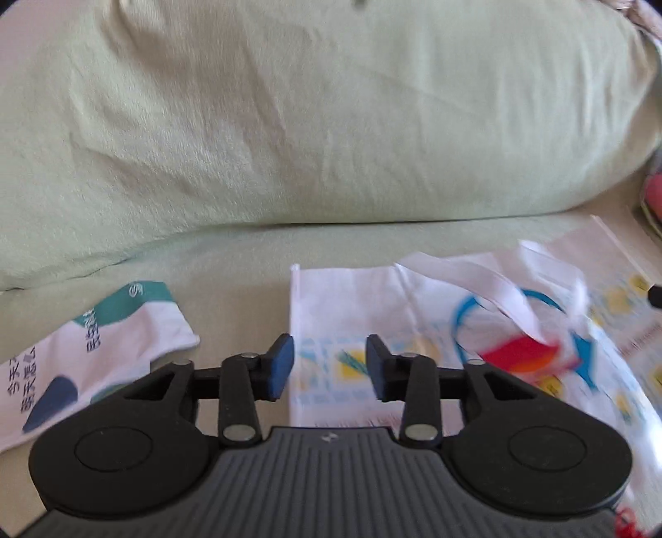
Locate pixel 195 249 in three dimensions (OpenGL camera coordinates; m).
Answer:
(-0.199, 0.030, -0.416)

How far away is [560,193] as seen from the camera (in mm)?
424

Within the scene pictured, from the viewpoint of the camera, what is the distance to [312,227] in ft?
1.408

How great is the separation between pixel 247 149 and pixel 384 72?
18.2cm

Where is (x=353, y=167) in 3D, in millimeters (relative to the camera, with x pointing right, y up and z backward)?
(26, 127, -365)

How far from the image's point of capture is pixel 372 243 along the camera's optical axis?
394 mm

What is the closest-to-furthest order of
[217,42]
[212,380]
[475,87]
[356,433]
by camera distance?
[356,433] → [212,380] → [217,42] → [475,87]

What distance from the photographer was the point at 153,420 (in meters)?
0.057

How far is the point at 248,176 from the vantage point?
343 millimetres

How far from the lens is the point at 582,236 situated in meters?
0.290

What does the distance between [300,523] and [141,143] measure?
39.2 cm

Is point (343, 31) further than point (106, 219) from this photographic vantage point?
No

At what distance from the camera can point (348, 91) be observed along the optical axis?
0.304 metres

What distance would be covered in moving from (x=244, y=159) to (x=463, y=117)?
0.285 m

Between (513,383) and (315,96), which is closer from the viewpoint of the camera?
(513,383)

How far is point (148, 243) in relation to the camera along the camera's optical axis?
37.8 centimetres

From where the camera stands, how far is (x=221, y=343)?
0.286 metres

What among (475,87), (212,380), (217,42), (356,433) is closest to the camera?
(356,433)

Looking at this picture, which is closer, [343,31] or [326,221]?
[343,31]

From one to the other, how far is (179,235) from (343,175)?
0.239 m

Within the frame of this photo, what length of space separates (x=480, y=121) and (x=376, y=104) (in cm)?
15.5

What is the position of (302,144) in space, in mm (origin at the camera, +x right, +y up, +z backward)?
(-34, 144, -330)

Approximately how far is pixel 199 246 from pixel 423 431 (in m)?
0.420
